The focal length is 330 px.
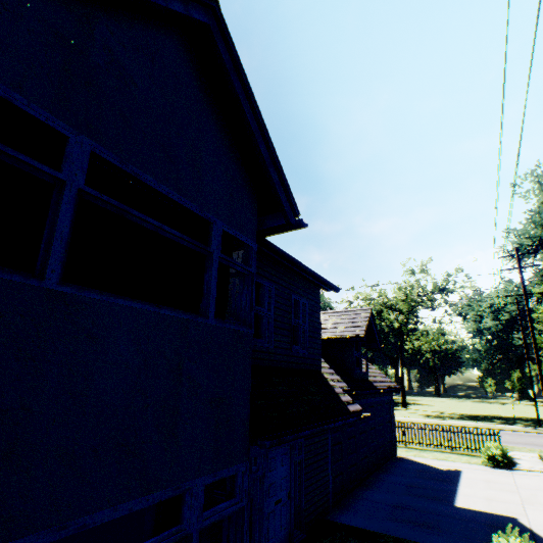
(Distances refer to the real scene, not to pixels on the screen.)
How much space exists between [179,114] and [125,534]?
948 cm

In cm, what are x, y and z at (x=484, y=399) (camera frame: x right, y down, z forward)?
(5073, 3072, 7613)

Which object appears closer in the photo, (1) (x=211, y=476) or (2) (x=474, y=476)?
(1) (x=211, y=476)

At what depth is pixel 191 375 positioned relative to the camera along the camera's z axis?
4.06m

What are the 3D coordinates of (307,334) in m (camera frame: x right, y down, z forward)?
(1.08, 1.89, 9.61)

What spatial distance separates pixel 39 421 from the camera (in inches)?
103

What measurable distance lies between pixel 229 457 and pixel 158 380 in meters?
1.70

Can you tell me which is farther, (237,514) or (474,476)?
(474,476)

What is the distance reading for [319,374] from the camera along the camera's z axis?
987 cm

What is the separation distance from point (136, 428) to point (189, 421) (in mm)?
754

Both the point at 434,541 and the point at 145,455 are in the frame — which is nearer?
the point at 145,455

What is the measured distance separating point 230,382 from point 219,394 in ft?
0.88

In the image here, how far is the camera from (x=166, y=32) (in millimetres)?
4690

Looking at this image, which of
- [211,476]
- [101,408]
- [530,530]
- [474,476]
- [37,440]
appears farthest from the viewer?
[474,476]

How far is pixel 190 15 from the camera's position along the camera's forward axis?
4333 millimetres

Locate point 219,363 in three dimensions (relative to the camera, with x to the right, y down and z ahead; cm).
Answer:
(-73, 131, 455)

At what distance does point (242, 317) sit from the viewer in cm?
539

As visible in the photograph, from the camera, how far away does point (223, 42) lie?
4.91m

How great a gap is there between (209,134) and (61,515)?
492 centimetres

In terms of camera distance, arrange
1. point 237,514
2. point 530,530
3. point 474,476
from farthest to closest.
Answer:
point 474,476
point 530,530
point 237,514

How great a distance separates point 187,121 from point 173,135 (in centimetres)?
44

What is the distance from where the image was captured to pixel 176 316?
4007 mm

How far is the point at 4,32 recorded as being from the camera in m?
2.91
